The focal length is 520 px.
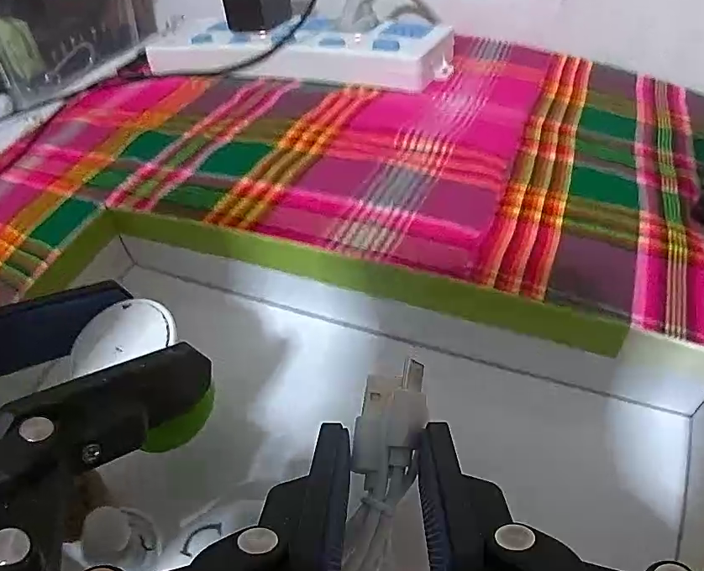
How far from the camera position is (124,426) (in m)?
0.098

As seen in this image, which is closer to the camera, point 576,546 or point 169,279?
point 576,546

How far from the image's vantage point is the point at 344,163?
0.880ft

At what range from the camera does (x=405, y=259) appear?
213mm

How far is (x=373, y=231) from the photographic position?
0.228 meters

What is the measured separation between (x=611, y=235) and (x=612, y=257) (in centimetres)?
1.5

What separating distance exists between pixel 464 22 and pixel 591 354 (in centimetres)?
34.3

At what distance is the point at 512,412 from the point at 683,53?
341 millimetres

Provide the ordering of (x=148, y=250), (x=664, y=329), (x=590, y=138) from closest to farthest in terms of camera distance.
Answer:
(x=664, y=329)
(x=148, y=250)
(x=590, y=138)

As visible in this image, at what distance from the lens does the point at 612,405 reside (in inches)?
5.99

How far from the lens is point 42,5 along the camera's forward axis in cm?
37.7

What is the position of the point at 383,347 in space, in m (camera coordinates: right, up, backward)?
(0.011, -0.021, -0.179)

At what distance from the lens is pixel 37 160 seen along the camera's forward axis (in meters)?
0.329

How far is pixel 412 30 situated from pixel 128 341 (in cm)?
31.0

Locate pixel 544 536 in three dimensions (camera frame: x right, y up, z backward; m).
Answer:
(0.032, -0.042, -0.074)

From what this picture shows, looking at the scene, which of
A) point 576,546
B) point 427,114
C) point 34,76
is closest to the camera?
point 576,546

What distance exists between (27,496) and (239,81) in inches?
14.03

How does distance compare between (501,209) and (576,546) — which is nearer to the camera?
(576,546)

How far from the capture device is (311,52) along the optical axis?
1.099ft

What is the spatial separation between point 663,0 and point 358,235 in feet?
1.011

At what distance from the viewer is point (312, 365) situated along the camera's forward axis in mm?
178

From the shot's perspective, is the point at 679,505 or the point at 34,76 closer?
the point at 679,505

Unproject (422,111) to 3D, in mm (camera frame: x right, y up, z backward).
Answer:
(42, 107, -302)
